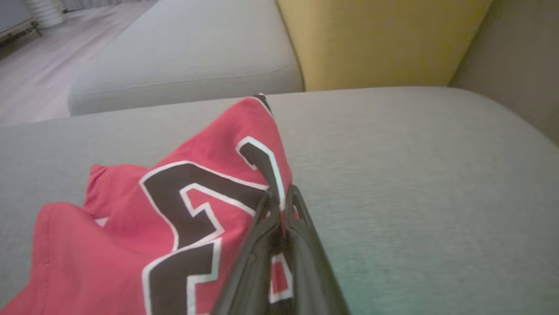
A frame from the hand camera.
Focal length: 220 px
The estimated depth of the spot at pixel (282,125) from the camera is 26 cm.
From the look of it, the spot at pixel (146,78) is 46 cm from the camera.
Checking the spot at pixel (321,56) against the spot at pixel (64,191), the one with less depth is the spot at pixel (64,191).
The scene depth at the spot at pixel (301,60) is 51 cm.
Of the pair the spot at pixel (421,213) and the spot at pixel (493,162), the one farther out is the spot at pixel (493,162).
In the real scene, the spot at pixel (421,213) and the spot at pixel (146,78) are separated by 55 cm, point to point.
